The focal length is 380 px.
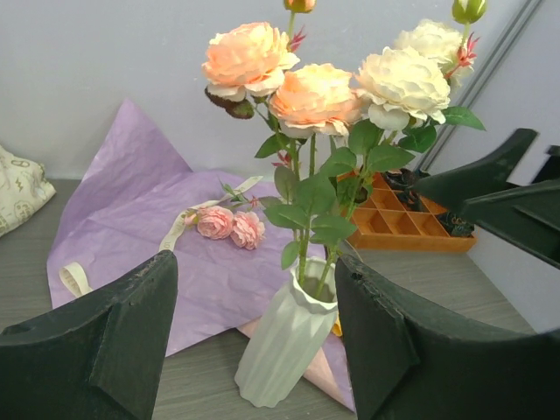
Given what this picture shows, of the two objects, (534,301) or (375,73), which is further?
(534,301)

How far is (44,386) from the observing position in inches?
2.22

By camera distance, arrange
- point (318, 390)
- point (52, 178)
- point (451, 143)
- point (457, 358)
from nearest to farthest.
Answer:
point (457, 358) < point (318, 390) < point (52, 178) < point (451, 143)

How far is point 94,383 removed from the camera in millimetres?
73

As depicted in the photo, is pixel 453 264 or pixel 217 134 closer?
pixel 217 134

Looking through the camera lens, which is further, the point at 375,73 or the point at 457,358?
the point at 375,73

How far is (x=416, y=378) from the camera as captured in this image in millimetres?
72

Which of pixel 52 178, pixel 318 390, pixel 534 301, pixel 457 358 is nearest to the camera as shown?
pixel 457 358

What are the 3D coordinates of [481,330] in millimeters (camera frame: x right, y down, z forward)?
(37, 22, 72)

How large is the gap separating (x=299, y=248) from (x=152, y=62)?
49.4 centimetres

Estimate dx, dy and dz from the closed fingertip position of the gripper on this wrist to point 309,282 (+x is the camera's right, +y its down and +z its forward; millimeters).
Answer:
(42, 61, 273)

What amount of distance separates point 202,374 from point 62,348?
0.523 m

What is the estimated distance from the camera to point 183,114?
76.9 cm

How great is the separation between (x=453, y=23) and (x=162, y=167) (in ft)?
2.346

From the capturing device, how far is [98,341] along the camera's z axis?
0.075 m

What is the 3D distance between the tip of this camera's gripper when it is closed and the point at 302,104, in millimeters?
167

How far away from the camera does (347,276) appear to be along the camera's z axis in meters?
0.124

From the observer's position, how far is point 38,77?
0.621 m

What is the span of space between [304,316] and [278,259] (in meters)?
0.349

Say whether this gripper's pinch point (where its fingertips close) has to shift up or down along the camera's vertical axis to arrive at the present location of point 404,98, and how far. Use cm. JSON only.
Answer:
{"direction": "up", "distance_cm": 8.8}

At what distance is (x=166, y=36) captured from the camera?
25.85 inches

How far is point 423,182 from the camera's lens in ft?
1.192

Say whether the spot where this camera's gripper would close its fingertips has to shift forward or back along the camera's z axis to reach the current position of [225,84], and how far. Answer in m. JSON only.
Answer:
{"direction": "forward", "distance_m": 0.104}

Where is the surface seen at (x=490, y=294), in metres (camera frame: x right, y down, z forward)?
(0.483, 0.194, 0.888)

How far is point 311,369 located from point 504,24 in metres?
0.884

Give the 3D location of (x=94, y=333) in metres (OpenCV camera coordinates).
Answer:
(-0.037, 0.025, 0.073)

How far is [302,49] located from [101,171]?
0.458 metres
